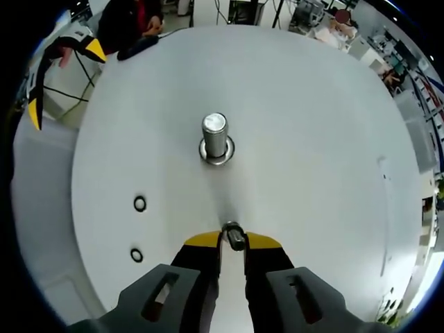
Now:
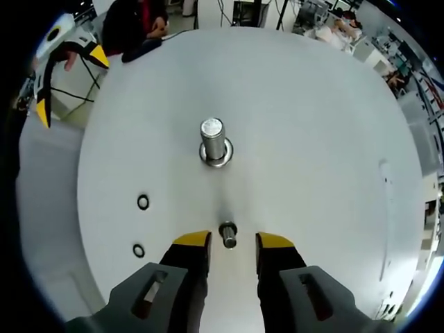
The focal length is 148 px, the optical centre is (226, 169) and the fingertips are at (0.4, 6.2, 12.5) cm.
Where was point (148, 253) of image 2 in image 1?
[146, 258]
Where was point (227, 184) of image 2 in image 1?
[228, 183]
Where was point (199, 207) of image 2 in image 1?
[199, 208]
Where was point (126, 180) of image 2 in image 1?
[122, 180]
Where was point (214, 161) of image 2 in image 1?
[215, 159]
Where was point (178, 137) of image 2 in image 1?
[176, 135]
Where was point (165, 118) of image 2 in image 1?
[162, 115]
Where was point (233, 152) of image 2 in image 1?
[234, 150]
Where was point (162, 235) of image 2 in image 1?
[160, 239]
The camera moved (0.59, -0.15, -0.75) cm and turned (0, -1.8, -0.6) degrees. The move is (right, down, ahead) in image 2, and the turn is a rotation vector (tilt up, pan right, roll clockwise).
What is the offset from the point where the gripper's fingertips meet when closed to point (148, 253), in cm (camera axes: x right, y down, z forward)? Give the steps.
Match in image 1: (146, 258)
Lens distortion: too large to triangulate
Depth by eye ≈ 13.9 cm
Right of the camera ≈ -9.5 cm
Down from the camera ≈ 10.2 cm
From the fingertips = (right, down, depth) - fingertips = (-9.5, 10.2, 13.9) - (0.4, 6.2, 12.5) = (-9.9, 4.0, 1.4) cm
Between the fingers? no
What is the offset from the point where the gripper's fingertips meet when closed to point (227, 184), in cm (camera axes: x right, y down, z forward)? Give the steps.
Match in image 1: (228, 183)
Lens distortion: small
Without the rotation = (228, 183) rotated by (0, 1.8, 0.6) degrees = (233, 183)
Shift in x = 233 - 227 = 6 px, too small to triangulate
Depth by eye ≈ 16.3 cm
Right of the camera = (x - centre x) · depth / focal length = (227 - 226) · 16.3 / 148 = 0.1 cm
Down from the camera = (y - centre y) · depth / focal length = (184 - 169) · 16.3 / 148 = 1.7 cm
From the fingertips = (right, down, depth) - fingertips = (0.1, 1.7, 16.3) - (0.4, 6.2, 12.5) = (-0.3, -4.5, 3.8) cm
Between the fingers? no
